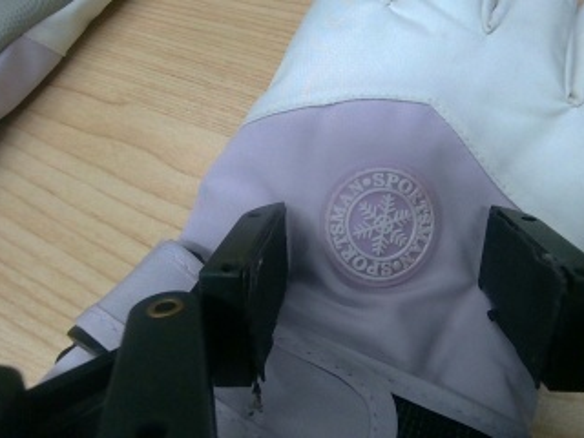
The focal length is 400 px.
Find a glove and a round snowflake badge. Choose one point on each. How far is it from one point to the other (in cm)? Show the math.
Glove: pixel (448, 108), depth ≈ 9.4 cm
Round snowflake badge: pixel (380, 214), depth ≈ 9.1 cm
Gap in the image plane ≈ 3.0 cm
Depth gap = 9.4 − 9.1 = 0.3 cm
Distance = √(gap in the image plane² + depth gap²) = √(3.0² + 0.3²) = 3.0 cm
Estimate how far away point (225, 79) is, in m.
0.161
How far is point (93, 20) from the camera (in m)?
0.180
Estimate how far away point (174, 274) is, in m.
0.091
